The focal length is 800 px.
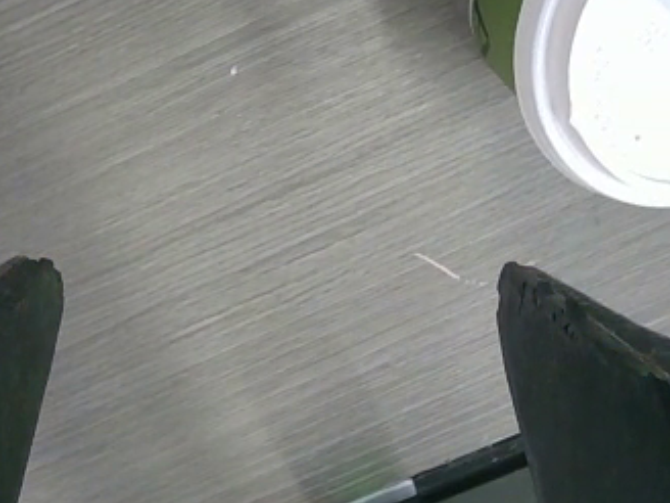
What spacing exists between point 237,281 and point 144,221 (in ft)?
0.16

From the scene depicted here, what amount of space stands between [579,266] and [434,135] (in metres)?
0.09

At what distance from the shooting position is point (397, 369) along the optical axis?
15.06 inches

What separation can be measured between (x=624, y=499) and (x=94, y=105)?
10.68 inches

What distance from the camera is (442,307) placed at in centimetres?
37.3

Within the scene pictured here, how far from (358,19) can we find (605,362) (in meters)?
0.24

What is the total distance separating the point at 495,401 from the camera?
0.40 m

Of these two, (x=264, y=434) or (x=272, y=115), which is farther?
(x=264, y=434)

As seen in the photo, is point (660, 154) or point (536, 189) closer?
point (660, 154)

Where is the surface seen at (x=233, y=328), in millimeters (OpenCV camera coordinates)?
(-46, 34, 365)

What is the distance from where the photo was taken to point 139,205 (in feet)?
1.11

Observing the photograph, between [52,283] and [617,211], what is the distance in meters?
0.28

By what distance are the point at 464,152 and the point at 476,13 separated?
0.205 feet

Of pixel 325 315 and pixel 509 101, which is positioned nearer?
pixel 509 101

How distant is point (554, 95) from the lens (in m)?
0.22

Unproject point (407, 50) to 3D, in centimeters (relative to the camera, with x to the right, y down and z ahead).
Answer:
(3.0, -8.3, 32.5)

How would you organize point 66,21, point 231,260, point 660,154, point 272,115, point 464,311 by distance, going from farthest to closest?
point 464,311
point 231,260
point 272,115
point 66,21
point 660,154

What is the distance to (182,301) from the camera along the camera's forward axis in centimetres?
35.7

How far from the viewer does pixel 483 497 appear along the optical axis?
1.357 feet

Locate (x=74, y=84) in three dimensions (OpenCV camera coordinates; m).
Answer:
(-0.105, -0.067, 0.315)

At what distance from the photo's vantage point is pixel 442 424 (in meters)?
0.40

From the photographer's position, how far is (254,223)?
1.137 ft

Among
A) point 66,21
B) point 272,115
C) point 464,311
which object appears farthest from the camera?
point 464,311
